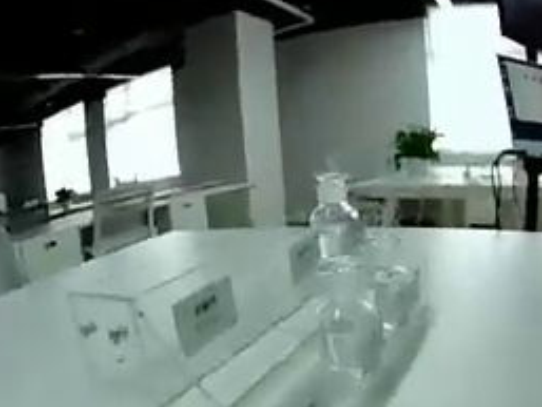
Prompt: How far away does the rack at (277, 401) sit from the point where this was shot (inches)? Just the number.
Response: 8.7

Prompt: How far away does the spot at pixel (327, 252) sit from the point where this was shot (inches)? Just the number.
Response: 16.4

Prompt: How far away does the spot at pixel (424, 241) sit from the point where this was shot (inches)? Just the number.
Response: 32.3

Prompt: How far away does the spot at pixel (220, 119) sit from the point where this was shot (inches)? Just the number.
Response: 183.5

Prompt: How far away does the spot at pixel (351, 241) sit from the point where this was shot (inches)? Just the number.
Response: 16.4

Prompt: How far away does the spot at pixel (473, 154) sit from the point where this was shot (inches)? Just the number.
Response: 184.6

